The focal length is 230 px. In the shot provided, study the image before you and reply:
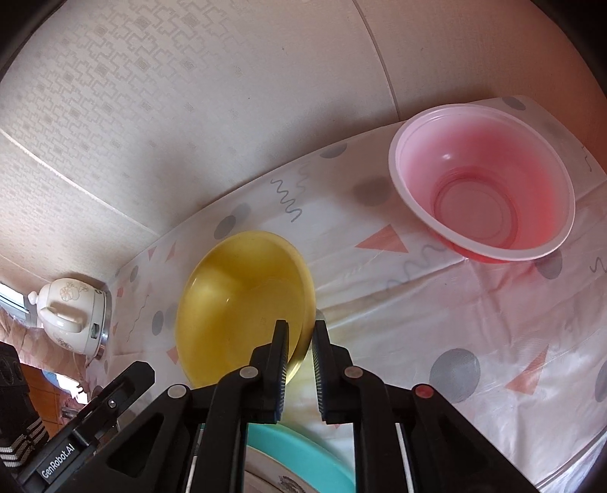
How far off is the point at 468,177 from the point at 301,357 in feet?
0.562

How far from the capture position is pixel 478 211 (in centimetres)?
12.3

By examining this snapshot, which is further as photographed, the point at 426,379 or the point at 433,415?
the point at 426,379

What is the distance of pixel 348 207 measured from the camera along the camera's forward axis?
177mm

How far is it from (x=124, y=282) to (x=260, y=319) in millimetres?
339

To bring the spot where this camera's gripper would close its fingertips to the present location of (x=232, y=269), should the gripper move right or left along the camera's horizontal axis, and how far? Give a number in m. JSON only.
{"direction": "left", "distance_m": 0.054}

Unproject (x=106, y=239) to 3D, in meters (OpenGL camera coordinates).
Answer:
(-0.333, 0.043, -0.299)

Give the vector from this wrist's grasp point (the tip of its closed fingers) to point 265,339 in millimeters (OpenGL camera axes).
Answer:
(-25, -16, -30)

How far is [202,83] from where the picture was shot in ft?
0.531

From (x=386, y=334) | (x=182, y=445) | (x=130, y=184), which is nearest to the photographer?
(x=182, y=445)

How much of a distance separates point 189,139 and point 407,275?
0.253m

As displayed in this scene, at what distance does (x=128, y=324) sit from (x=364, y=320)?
348 millimetres

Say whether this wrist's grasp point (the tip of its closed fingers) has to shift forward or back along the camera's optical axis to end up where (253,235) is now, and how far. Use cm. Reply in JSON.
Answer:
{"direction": "forward", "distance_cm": 2.5}

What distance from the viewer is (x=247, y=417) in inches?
2.54

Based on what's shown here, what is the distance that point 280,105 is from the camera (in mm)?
204

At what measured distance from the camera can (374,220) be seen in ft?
0.532

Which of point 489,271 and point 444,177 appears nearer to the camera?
point 489,271

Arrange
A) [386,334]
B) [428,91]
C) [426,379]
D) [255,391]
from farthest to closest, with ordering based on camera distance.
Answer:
[428,91] → [386,334] → [426,379] → [255,391]

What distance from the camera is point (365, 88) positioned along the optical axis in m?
0.193

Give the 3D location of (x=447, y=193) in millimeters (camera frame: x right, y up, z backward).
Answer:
(108, 52, -139)

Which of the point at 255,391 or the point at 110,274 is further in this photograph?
the point at 110,274

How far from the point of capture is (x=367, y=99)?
20.7cm

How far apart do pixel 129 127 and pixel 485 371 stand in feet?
1.207

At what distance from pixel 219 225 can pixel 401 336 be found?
0.213 m

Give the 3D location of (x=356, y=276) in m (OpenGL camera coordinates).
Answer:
(0.038, -0.008, -0.152)

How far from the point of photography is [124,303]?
314mm

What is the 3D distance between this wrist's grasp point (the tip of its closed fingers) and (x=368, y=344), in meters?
0.043
